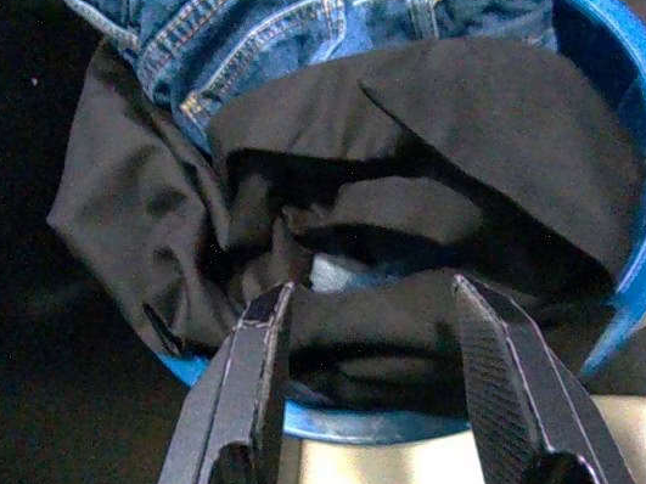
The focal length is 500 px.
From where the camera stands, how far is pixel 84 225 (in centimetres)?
22.9

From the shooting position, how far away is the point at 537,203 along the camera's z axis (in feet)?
0.481

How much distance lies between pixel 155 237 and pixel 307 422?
0.363 ft

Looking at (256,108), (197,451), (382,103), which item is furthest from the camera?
(256,108)

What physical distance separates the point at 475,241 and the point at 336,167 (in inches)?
2.30

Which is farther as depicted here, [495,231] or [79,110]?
[79,110]

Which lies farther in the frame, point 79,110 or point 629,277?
point 79,110

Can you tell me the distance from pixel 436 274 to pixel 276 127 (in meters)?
0.084

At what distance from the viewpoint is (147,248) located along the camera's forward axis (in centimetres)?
23.3

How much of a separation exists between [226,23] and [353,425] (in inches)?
7.89

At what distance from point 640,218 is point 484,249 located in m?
0.096

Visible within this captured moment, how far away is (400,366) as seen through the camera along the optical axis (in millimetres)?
188

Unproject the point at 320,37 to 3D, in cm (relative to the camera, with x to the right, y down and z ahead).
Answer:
(-0.1, -10.6, 25.4)

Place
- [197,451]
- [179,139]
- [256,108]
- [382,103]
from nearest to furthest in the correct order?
[197,451] → [382,103] → [256,108] → [179,139]

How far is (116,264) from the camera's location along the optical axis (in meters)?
0.228

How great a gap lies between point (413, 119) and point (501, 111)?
3.0 cm

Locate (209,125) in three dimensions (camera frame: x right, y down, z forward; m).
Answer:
(-0.048, -0.050, 0.210)

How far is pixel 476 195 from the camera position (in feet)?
0.531

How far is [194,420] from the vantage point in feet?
0.235

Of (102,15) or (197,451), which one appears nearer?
(197,451)

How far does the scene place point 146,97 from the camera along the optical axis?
26.5 centimetres

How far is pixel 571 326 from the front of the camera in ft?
0.573

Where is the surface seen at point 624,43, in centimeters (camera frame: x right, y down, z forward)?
(15.3, -10.1, 25.1)
